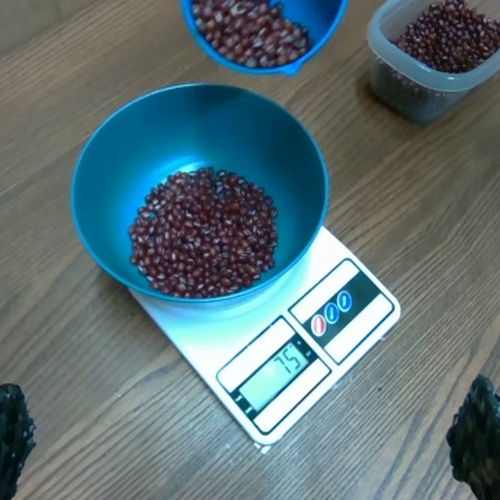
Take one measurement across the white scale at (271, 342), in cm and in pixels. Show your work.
Physical size ≈ 15.1 cm
Edge pixels: (198, 371), (344, 245)
Size in the image = √((344 − 198)² + (371 − 245)²) = 193 px
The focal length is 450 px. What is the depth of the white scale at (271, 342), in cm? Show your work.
Depth = focal length × physical size ÷ size in the image = 450 × 15.1 ÷ 193 = 35.2 cm
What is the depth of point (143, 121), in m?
0.34
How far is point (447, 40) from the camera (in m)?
0.45
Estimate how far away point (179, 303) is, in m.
0.28
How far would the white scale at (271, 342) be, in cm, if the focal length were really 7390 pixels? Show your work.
Depth = focal length × physical size ÷ size in the image = 7390 × 15.1 ÷ 193 = 578.2 cm
